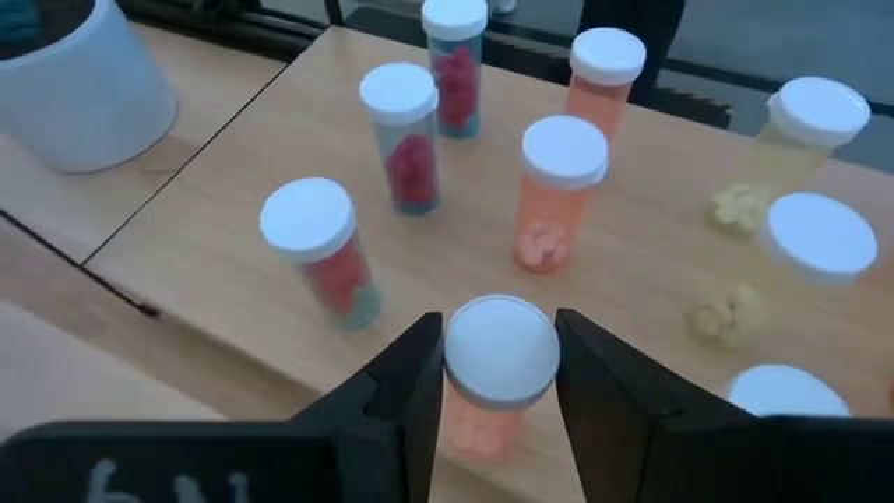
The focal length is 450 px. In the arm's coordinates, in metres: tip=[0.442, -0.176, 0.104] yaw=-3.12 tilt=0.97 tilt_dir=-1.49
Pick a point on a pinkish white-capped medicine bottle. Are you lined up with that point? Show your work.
Pinkish white-capped medicine bottle: pixel (492, 407)
Spot straight below the gripper: (497, 330)
Offset right in the picture ≈ -0.002 m
Offset up in the picture ≈ -0.020 m
Picture right, in the arm's axes = (cos(yaw), sin(yaw)) = (cos(-3.12), sin(-3.12)) = (-1.000, -0.022)
Picture up, in the arm's axes = (-sin(yaw), cos(yaw)) = (0.022, -1.000)
Move = offset right × picture right + offset up × picture up = -0.002 × (-1.000, -0.022) + (-0.020) × (0.022, -1.000) = (0.002, 0.020) m
Target = tip + move = (0.442, -0.176) + (0.002, 0.020) = (0.444, -0.156) m
Length of the move = √(0.002² + 0.020²) = 0.02010 m
Lined up (within 0.02 m)? 0.02010 ≥ 0.02, so no
